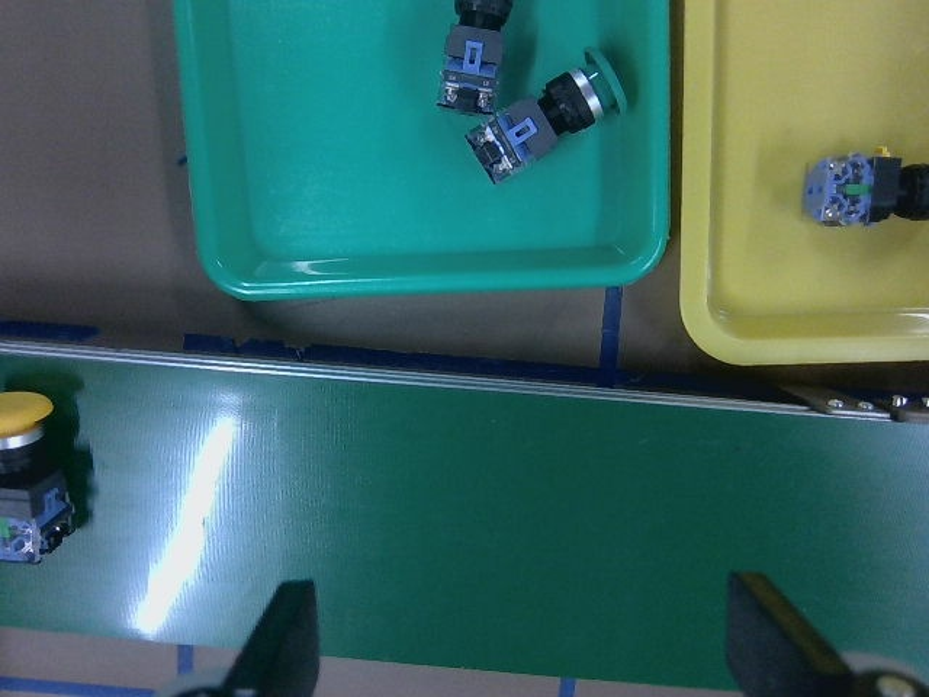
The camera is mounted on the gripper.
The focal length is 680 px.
### Tell me the x, y, z offset in mm from the gripper's fingertips to the yellow button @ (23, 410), along camera axes x right, y down, z forward.
[-221, -29, 158]

